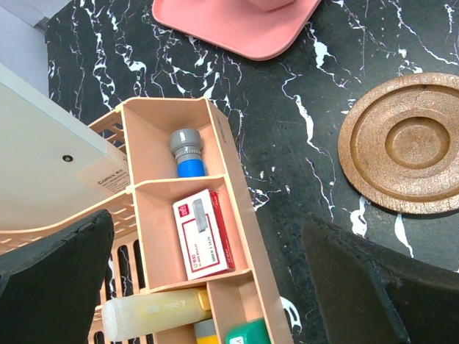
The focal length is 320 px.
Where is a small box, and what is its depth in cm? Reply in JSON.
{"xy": [205, 245], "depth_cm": 25.8}
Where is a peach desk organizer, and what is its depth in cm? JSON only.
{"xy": [140, 124], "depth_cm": 29.4}
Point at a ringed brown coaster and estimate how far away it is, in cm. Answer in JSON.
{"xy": [428, 134], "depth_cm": 23.2}
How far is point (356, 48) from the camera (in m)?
0.281
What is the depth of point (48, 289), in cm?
9.0
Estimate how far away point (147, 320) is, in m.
0.187
